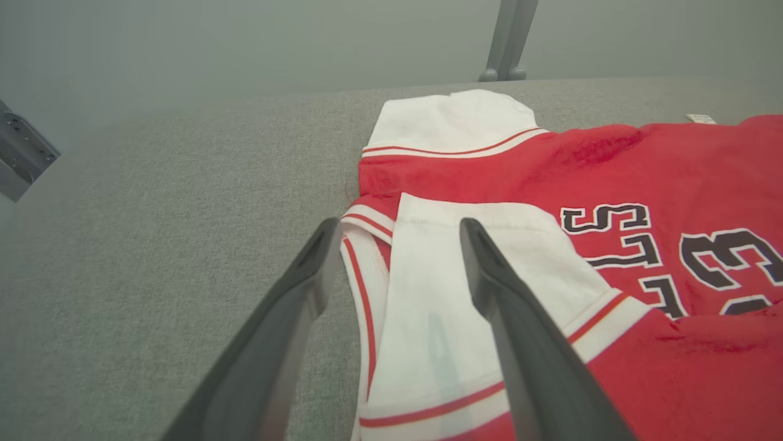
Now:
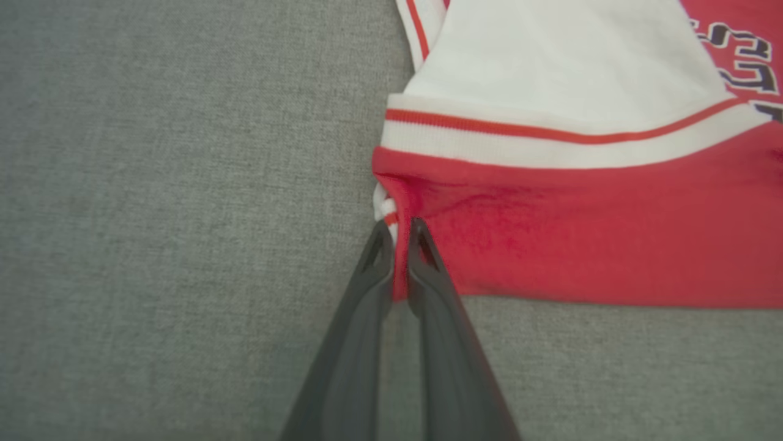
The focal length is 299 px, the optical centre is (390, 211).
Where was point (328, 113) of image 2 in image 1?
[313, 391]
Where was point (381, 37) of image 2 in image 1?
[344, 305]
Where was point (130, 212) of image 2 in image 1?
out of view
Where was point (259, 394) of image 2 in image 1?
out of view
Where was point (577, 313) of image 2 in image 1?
out of view
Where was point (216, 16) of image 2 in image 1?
[217, 314]
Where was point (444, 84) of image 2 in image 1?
[397, 345]
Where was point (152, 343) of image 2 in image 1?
out of view
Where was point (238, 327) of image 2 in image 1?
out of view
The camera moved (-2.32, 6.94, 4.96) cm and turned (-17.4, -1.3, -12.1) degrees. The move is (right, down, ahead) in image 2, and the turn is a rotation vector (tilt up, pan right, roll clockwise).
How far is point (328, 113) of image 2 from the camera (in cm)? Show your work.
Match in image 1: (313, 391)
Lens distortion: small
Without the rotation = (313, 391) rotated by (17.4, 1.3, 12.1) degrees = (305, 267)
Disparity in y = 267 − 113 = 154 px
Pixels from centre = 267 − 211 = 56 px
Depth = (focal length × move down − pixels from centre × move ahead) ÷ disparity = (299 × 6.94 − 56 × 4.96) ÷ 154 = (2075.06 − 277.76) ÷ 154 = 1797.3 ÷ 154 = 11.7 cm
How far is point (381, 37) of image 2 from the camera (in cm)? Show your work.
Match in image 1: (344, 305)
Lens distortion: small
Without the rotation = (344, 305) rotated by (17.4, 1.3, 12.1) degrees = (344, 201)
Disparity in y = 201 − 37 = 164 px
Pixels from centre = 201 − 211 = -10 px
Depth = (focal length × move down − pixels from centre × move ahead) ÷ disparity = (299 × 6.94 − (-10) × 4.96) ÷ 164 = (2075.06 − (-49.6)) ÷ 164 = 2124.66 ÷ 164 = 13.0 cm
